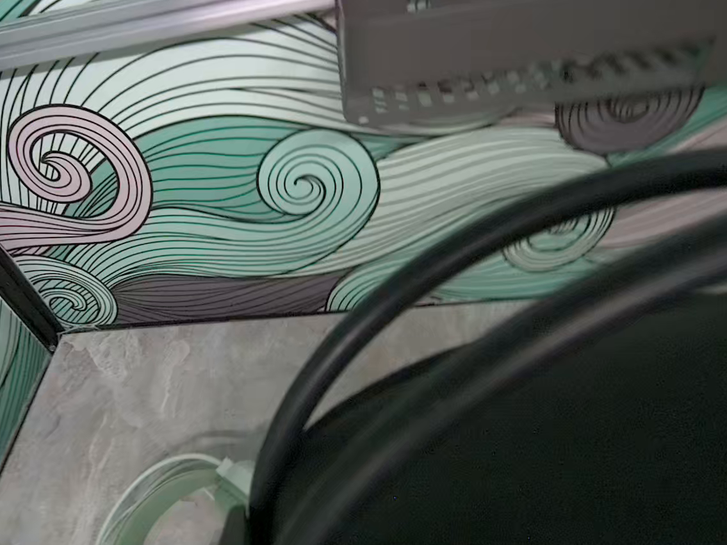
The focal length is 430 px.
> Need depth of point (x=241, y=456) from the camera.
Estimated at 47.8 centimeters.
> Find the distance between point (x=321, y=22) and the camera.
That's 39.2 centimeters.
> From the camera's point of view, which is nearer: point (x=277, y=148) or point (x=222, y=57)?
Point (x=222, y=57) is closer to the camera.
> Find the depth of point (x=710, y=29).
Approximately 28.0 centimeters.
> If you stretched a string from point (x=224, y=309) straight to point (x=277, y=148), how long would it be?
Looks like 26.5 centimeters.
